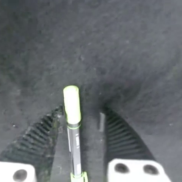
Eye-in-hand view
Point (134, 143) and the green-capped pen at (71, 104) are 4.8cm apart.
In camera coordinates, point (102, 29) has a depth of 9.1cm.
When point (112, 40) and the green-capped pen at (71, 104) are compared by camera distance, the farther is the green-capped pen at (71, 104).
